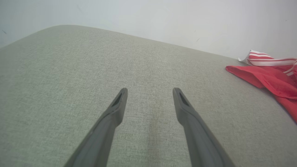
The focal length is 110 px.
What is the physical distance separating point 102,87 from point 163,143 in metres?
0.124

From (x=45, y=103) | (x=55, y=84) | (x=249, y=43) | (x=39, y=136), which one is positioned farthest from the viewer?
(x=249, y=43)

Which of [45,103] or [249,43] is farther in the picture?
[249,43]

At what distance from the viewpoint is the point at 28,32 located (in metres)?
0.538

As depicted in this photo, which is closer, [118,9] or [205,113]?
[205,113]

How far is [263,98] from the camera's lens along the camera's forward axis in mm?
248

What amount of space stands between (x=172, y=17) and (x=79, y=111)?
0.559 meters

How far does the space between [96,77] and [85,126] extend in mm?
88

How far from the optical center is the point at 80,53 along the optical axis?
0.772 feet

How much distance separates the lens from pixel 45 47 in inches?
9.29

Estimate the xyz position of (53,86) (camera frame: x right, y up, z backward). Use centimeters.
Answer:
(-14.6, 0.2, -16.5)

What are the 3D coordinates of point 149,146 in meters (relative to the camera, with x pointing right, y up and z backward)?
(0.000, -0.073, -0.138)

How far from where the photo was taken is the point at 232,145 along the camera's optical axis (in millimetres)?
158

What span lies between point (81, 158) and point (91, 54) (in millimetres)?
232

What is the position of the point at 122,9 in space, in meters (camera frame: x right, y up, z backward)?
(-0.122, 0.358, -0.500)

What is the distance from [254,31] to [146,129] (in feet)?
2.456

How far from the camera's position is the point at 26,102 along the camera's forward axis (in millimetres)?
141

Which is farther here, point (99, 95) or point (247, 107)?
point (247, 107)

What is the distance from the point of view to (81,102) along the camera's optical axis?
0.514ft

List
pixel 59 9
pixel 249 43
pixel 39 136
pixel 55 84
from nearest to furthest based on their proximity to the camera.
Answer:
pixel 39 136, pixel 55 84, pixel 59 9, pixel 249 43

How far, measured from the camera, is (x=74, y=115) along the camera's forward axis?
14.3cm

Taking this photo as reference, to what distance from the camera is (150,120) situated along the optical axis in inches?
6.28

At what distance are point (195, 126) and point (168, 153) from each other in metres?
0.089
